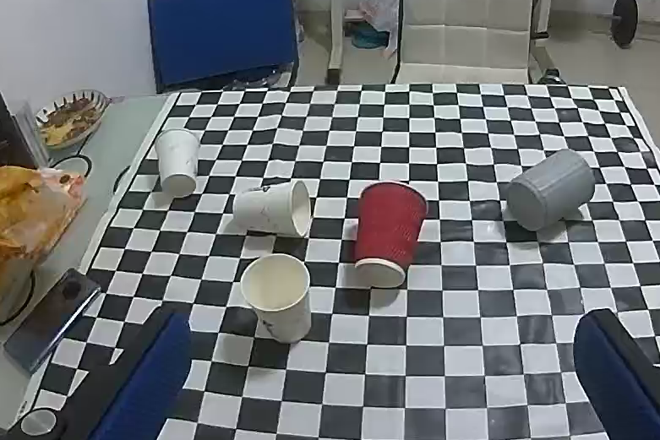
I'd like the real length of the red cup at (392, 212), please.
~12.9 centimeters
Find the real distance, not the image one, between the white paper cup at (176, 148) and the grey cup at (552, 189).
~55.1 centimeters
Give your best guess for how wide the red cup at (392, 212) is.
~7.3 centimeters
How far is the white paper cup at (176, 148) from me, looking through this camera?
~75.1 centimeters
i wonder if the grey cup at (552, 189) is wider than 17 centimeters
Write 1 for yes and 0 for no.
0
